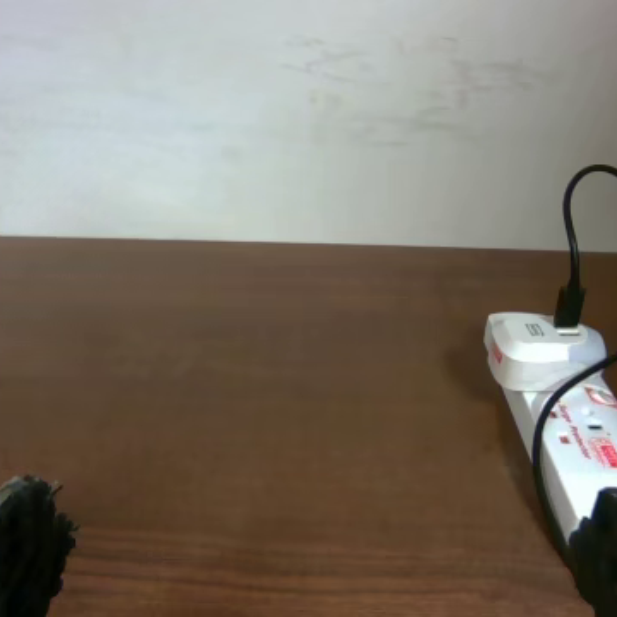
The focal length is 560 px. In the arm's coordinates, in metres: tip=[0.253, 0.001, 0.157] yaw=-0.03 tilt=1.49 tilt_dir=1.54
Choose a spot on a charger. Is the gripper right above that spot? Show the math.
Charger: at (532, 352)
Spot straight below the gripper: below the image
Offset right in the image ≈ 0.129 m
Offset up in the image ≈ 0.226 m
Image right, in the arm's axes = (cos(yaw), sin(yaw)) = (cos(-0.03), sin(-0.03)) = (1.000, -0.030)
Image up, in the arm's axes = (-sin(yaw), cos(yaw)) = (0.030, 1.000)
Move = offset right * image right + offset up * image up = 0.129 * (1.000, -0.030) + 0.226 * (0.030, 1.000) = (0.136, 0.222) m
Goal = tip + move = (0.253, 0.001) + (0.136, 0.222) = (0.389, 0.223) m
Distance to move = sqrt(0.136^2 + 0.222^2) = 0.260 m
Lined up (within 0.02 m)? 0.260 >= 0.02, so no
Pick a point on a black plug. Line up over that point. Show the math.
Black plug: at (569, 312)
Spot straight below the gripper: below the image
Offset right in the image ≈ 0.159 m
Offset up in the image ≈ 0.249 m
Image right, in the arm's axes = (cos(yaw), sin(yaw)) = (cos(-0.03), sin(-0.03)) = (1.000, -0.030)
Image up, in the arm's axes = (-sin(yaw), cos(yaw)) = (0.030, 1.000)
Move = offset right * image right + offset up * image up = 0.159 * (1.000, -0.030) + 0.249 * (0.030, 1.000) = (0.166, 0.244) m
Goal = tip + move = (0.253, 0.001) + (0.166, 0.244) = (0.419, 0.245) m
Distance to move = sqrt(0.166^2 + 0.244^2) = 0.295 m
Lined up before the move (within 0.02 m)? 0.295 >= 0.02, so no
